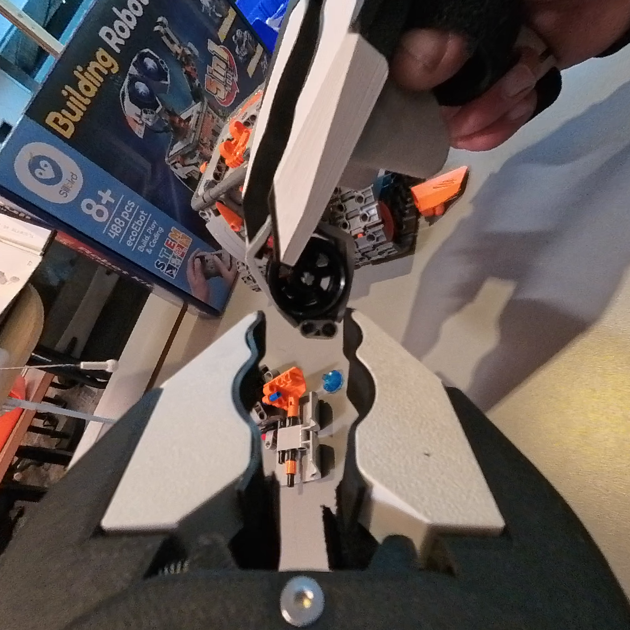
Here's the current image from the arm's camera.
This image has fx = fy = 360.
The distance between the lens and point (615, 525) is 5 inches.
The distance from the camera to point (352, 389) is 4 inches.
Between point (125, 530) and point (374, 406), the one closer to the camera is point (125, 530).
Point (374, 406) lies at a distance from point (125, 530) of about 2 inches.
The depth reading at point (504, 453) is 3 inches.
